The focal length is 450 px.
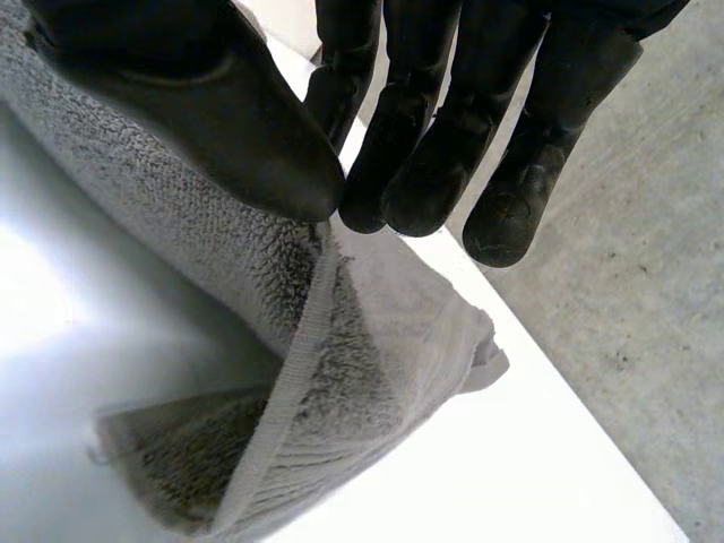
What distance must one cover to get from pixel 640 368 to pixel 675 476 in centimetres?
12.9

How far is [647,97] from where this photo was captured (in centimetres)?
57.1

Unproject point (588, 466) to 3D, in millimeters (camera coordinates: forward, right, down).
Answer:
(480, 251, 216)

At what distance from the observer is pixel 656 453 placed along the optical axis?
540 millimetres

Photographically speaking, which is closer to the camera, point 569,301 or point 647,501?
point 647,501

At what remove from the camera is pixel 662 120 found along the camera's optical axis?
22.02 inches

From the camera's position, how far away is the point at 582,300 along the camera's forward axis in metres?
0.600

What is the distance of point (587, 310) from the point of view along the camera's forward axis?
0.595m

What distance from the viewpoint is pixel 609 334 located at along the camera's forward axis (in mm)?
579

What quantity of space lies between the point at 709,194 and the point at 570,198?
154 millimetres

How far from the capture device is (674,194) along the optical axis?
54.7 centimetres

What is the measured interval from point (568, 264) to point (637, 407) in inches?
7.86

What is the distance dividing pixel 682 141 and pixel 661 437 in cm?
36.4

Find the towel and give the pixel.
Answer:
(341, 385)

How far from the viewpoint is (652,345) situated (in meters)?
0.550

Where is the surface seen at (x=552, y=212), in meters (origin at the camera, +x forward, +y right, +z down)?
(0.630, 0.276, -0.079)
